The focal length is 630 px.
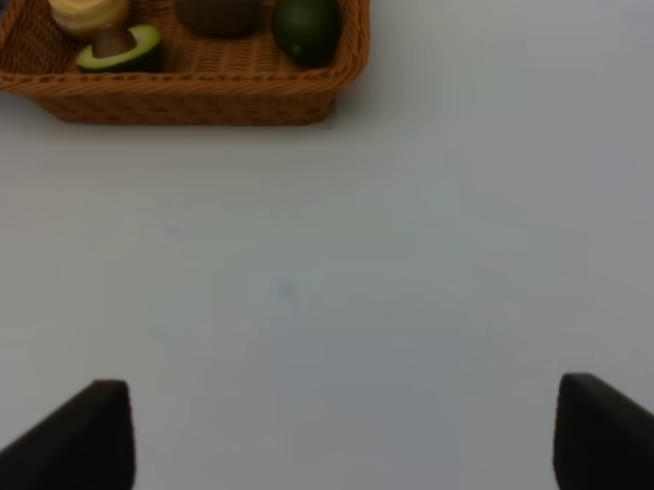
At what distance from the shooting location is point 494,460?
359mm

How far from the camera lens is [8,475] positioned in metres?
0.085

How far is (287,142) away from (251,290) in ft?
0.461

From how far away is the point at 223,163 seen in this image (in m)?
0.499

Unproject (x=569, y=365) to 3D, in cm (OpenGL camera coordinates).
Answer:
(14.8, -7.4, -38.9)

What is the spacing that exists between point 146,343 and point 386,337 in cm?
15.6

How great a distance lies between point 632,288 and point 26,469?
41.1cm

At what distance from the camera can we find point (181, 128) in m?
0.523

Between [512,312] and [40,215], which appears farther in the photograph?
[40,215]

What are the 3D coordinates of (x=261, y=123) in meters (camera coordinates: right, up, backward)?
(-0.053, 0.099, -0.515)

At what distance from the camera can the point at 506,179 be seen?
477 millimetres

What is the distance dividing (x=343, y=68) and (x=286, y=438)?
0.258 metres

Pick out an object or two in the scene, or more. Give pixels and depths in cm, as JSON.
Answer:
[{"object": "tan basket", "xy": [180, 92], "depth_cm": 45.4}]

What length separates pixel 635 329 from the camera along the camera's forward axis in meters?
0.401

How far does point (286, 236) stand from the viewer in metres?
0.455

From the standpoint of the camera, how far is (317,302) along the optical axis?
1.385 ft

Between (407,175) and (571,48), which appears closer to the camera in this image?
(407,175)
